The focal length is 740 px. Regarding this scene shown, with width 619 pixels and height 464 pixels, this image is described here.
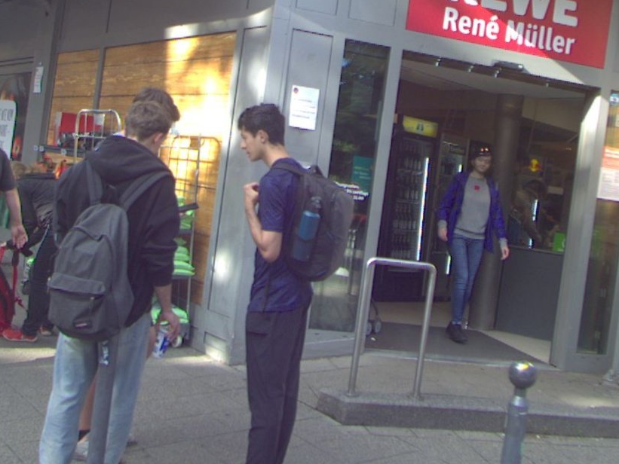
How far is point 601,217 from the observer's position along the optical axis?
22.3 feet

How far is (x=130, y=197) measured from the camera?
9.50 feet

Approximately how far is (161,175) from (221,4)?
11.3 feet

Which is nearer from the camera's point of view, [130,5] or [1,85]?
[130,5]

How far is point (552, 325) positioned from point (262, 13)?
4.31 m

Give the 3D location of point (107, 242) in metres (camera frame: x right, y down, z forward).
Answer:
(-0.76, 0.04, 2.77)

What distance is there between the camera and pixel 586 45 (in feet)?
20.3

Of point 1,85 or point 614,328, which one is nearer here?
point 614,328

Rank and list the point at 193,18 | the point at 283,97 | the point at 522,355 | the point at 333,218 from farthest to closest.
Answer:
the point at 522,355, the point at 193,18, the point at 283,97, the point at 333,218

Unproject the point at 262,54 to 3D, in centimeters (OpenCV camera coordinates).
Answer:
(-36, -128, 550)

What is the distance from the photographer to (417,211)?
30.3 ft

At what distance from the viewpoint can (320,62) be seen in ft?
18.1

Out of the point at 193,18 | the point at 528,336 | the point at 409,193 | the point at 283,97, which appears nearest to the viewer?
the point at 283,97

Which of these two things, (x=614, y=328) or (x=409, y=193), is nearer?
(x=614, y=328)

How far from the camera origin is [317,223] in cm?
316

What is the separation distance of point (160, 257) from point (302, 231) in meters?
0.64

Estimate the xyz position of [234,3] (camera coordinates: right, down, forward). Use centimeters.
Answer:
(-61, -176, 583)

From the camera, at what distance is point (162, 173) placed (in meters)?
2.91

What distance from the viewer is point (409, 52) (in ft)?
19.1

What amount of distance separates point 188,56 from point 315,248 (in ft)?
11.9

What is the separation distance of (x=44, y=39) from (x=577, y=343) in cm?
661

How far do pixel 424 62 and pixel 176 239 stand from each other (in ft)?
12.5

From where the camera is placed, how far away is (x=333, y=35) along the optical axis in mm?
5543
